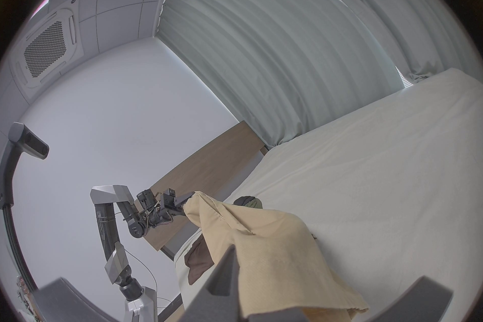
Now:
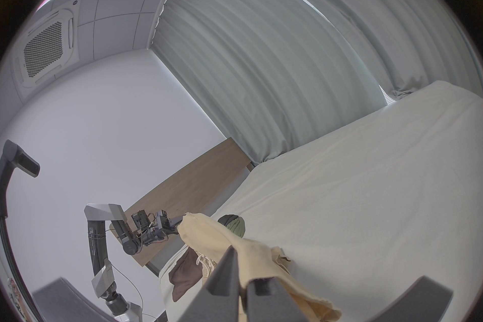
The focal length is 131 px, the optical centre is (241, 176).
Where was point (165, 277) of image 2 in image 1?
[181, 260]
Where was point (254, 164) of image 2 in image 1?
[268, 147]
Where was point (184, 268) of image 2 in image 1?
[201, 250]
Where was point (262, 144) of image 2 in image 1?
[276, 126]
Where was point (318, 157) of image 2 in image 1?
[337, 138]
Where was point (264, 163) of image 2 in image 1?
[279, 146]
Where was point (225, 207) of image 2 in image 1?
[241, 189]
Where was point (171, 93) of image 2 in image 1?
[181, 78]
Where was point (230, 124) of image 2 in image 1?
[243, 107]
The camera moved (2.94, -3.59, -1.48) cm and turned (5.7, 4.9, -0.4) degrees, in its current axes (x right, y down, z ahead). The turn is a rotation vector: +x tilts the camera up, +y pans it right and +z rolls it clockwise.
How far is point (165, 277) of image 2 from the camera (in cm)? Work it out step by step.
Match in image 1: (181, 260)
Lens distortion: too large to triangulate
Estimated depth ≈ 62.4 cm
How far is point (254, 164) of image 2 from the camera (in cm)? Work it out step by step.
Match in image 1: (268, 147)
Lens distortion: small
Corrected for the turn = (268, 147) rotated by (-5.7, -4.9, 0.4) degrees = (256, 161)
Shift in y = 161 - 164 = -3 px, too small to triangulate
Estimated depth ≈ 158.3 cm
